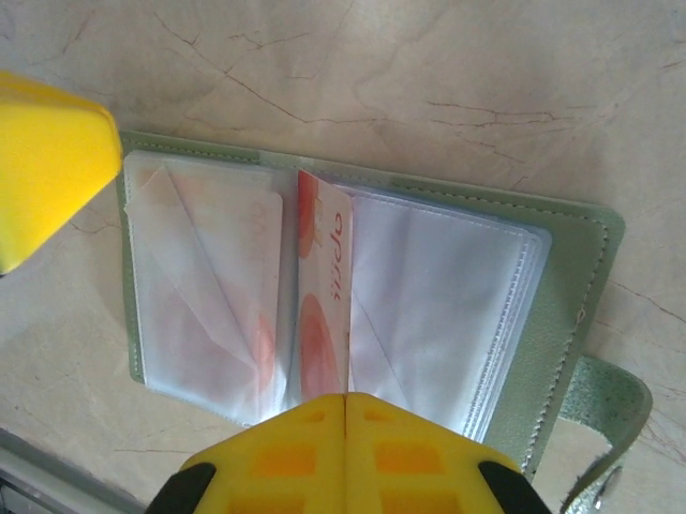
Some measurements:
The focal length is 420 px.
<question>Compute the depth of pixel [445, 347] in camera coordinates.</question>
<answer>about 0.122 metres</answer>
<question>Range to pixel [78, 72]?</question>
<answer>about 0.150 metres</answer>
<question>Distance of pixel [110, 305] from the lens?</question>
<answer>about 0.184 metres</answer>
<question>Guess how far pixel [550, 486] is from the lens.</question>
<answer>about 0.133 metres</answer>
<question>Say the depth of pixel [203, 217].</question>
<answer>about 0.136 metres</answer>
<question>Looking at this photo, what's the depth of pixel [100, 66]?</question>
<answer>about 0.146 metres</answer>
